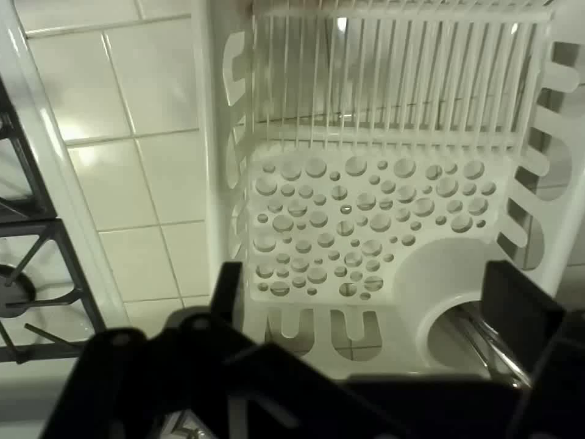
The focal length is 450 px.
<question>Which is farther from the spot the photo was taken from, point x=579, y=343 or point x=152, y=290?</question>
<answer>point x=152, y=290</answer>
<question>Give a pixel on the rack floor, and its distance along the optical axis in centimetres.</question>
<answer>x=328, y=238, 54.7 cm</answer>
